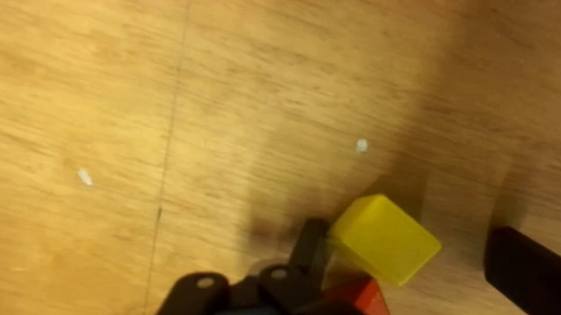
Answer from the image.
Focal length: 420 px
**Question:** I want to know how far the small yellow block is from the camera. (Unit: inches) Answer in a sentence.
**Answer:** It's about 5.3 inches away.

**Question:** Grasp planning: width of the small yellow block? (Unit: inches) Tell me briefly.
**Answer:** 1.2 inches

